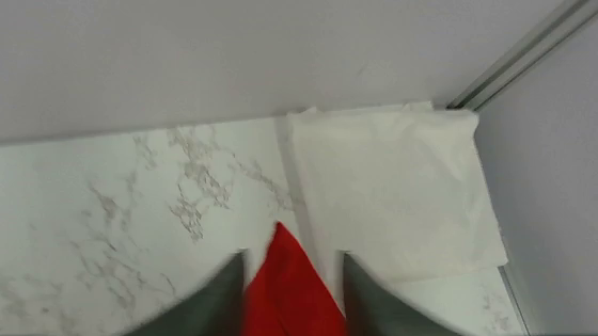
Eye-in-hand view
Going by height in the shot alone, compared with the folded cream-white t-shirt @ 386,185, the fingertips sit lower.
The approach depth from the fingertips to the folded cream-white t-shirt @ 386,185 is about 0.28 m.
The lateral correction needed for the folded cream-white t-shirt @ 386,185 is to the right.
